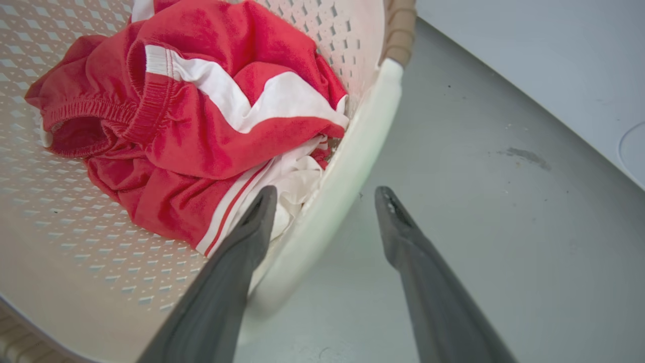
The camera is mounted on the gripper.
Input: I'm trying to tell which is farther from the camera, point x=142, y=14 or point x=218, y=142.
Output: point x=142, y=14
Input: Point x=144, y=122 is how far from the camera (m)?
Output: roughly 0.200 m
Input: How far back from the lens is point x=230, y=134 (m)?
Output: roughly 0.205 m
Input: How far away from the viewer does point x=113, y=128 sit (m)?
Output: roughly 0.204 m
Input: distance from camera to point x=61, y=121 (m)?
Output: roughly 0.207 m
